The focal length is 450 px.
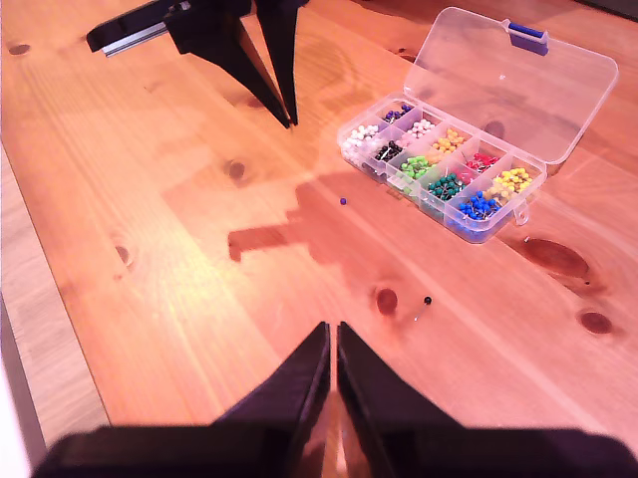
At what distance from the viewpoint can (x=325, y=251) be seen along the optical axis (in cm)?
27.5

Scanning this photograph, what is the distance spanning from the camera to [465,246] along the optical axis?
260 millimetres

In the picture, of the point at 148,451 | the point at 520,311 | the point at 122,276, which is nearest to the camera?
the point at 148,451

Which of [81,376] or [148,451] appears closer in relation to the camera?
[148,451]

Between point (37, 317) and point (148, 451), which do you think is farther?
point (37, 317)

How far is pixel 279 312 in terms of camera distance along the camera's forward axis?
0.831 ft

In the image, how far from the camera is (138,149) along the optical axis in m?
0.370

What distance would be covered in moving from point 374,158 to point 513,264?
108mm

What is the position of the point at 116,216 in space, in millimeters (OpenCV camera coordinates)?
(-150, -18, 325)

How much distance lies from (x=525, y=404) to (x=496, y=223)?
9.9 cm

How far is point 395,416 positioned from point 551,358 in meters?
0.164

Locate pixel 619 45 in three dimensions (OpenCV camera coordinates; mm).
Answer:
(229, -153, 351)

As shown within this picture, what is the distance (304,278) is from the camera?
26.5cm

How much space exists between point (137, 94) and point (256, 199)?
0.203 metres

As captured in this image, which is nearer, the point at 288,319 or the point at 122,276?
the point at 288,319

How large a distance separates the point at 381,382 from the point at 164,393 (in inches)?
6.97

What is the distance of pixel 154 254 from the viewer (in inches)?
11.66

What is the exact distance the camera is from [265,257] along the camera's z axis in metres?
0.280

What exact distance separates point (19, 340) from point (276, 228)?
0.168 metres

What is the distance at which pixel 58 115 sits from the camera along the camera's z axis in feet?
1.397

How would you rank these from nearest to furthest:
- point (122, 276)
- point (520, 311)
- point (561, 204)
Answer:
point (520, 311)
point (561, 204)
point (122, 276)

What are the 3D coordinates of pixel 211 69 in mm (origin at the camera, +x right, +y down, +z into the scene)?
(-108, -164, 432)

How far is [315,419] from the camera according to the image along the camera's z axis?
9.6cm
